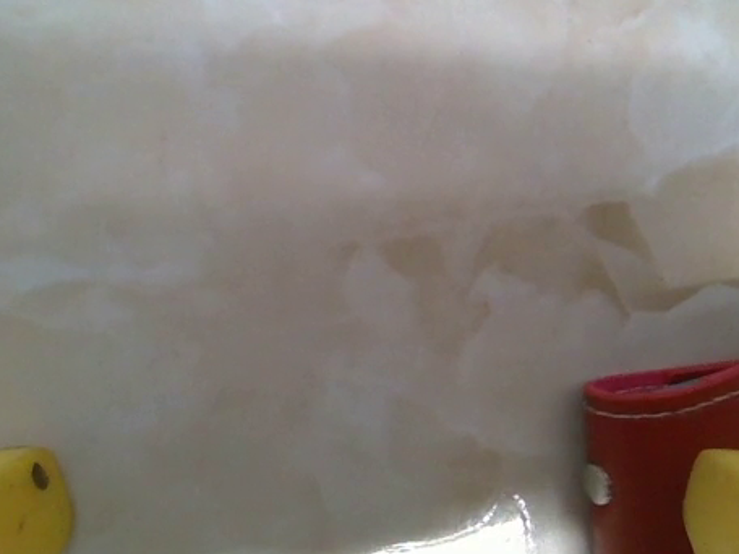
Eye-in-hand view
Input: Need depth of the spot at pixel (346, 148) from the camera. [centimetres]
Output: 9.8 centimetres
Input: Tell me how far into the scene the spot at pixel (336, 352) sits, measured from the camera. [centimetres]
Output: 10.2 centimetres
Input: Tell me how far into the scene the spot at pixel (170, 298) sits, measured from the camera. [centimetres]
Output: 9.5 centimetres
Input: Would you say the spot at pixel (410, 259) lies more than 20 centimetres from where the camera is?
Output: no
